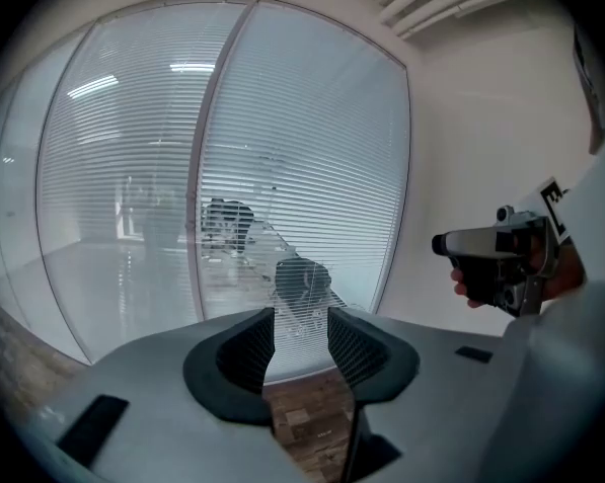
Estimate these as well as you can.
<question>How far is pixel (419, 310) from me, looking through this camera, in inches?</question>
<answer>The camera is 31.4 inches from pixel (419, 310).</answer>
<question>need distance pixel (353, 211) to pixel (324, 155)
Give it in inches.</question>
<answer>Looks like 12.3 inches.</answer>
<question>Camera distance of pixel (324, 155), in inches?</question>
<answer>Roughly 24.8 inches.</answer>
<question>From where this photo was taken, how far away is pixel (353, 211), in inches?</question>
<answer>Its depth is about 29.9 inches.</answer>
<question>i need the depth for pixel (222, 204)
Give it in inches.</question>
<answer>Somewhere near 21.4 inches.</answer>
